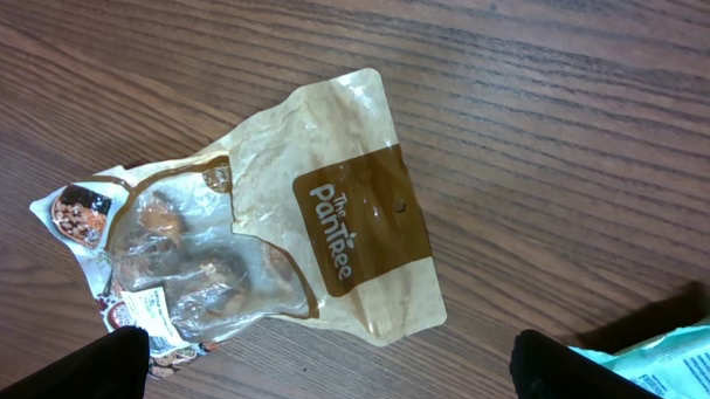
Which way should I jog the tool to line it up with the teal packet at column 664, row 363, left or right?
The teal packet at column 664, row 363? right.
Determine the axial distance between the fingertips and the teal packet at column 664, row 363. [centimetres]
It's 6.6 cm.
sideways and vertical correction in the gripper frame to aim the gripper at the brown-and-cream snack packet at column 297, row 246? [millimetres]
The gripper should go 19 mm left and 33 mm down.
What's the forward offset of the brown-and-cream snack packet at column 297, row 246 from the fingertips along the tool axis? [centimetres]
About 10.7 cm along the axis.
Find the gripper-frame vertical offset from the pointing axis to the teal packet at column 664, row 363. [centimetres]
The TCP, moving up or down in the gripper's own frame to center on the teal packet at column 664, row 363, needs to go 7.5 cm down.
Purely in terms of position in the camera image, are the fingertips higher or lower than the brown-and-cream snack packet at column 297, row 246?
In the camera image, the fingertips appear lower than the brown-and-cream snack packet at column 297, row 246.
